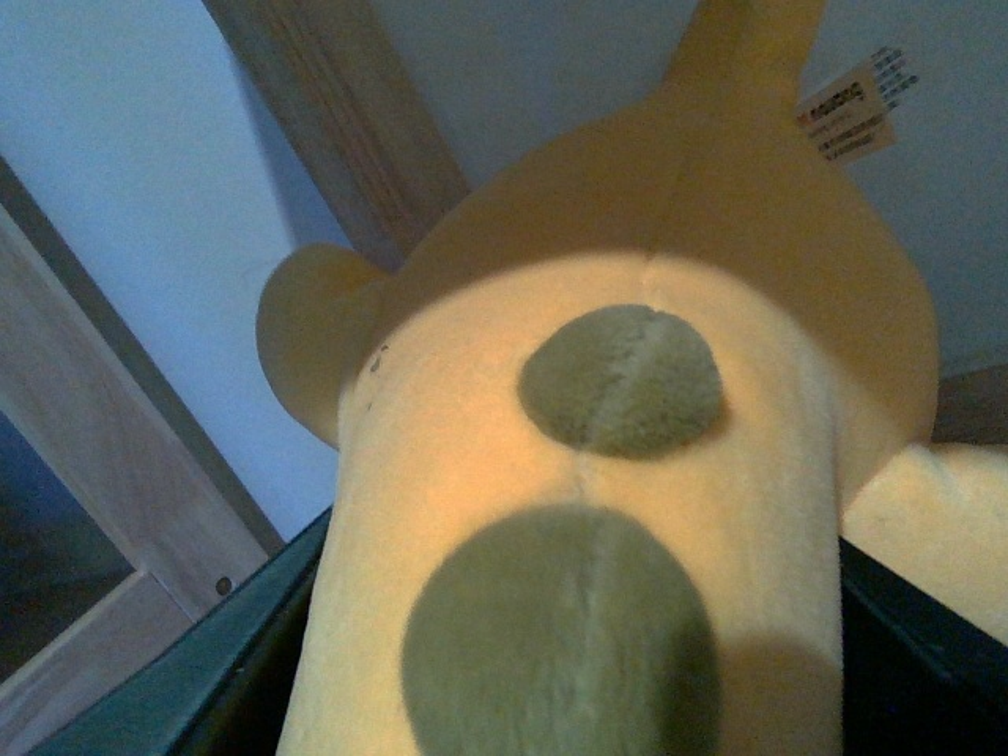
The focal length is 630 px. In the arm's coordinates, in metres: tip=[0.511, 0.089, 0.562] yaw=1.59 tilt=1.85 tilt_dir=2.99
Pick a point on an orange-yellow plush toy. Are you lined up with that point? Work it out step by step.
Orange-yellow plush toy: at (630, 396)
Going straight down, the gripper lands at: (553, 525)
Error right in the image ~ 0.018 m
Error up in the image ~ -0.031 m (measured in the arm's xy plane; from this camera angle, the point appears above the landing spot)
Image right, in the arm's axes = (cos(yaw), sin(yaw)) = (cos(1.59), sin(1.59)) = (-0.019, 1.000)
Image up, in the arm's axes = (-sin(yaw), cos(yaw)) = (-1.000, -0.019)
Move = error right * image right + error up * image up = 0.018 * (-0.019, 1.000) + (-0.031) * (-1.000, -0.019) = (0.031, 0.019) m
Target = tip + move = (0.511, 0.089) + (0.031, 0.019) = (0.542, 0.108) m
Distance to move = sqrt(0.031**2 + 0.019**2) = 0.036 m
Lined up (within 0.02 m)? 0.036 >= 0.02, so no
